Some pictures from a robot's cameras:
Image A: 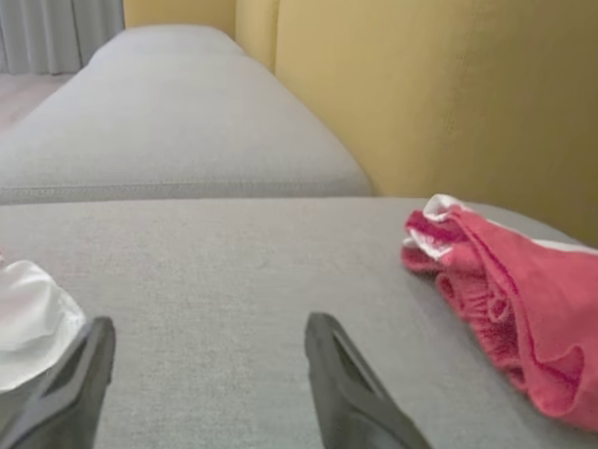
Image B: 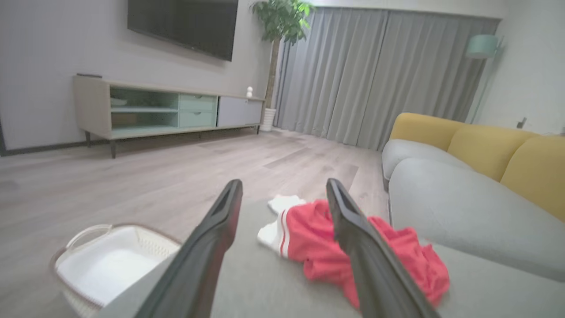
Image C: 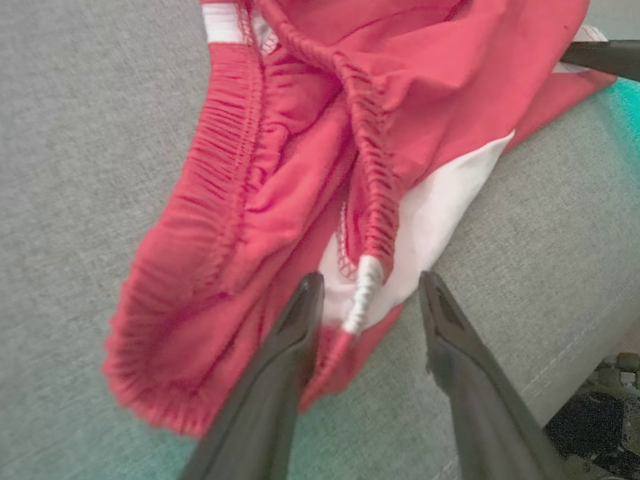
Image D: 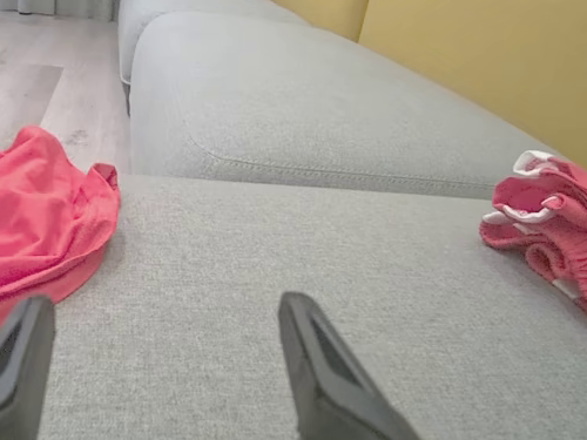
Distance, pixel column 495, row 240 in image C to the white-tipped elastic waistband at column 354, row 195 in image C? approximately 0.062 meters
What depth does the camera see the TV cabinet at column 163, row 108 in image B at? approximately 1.765 meters
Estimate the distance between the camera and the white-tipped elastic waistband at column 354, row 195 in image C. approximately 0.126 meters
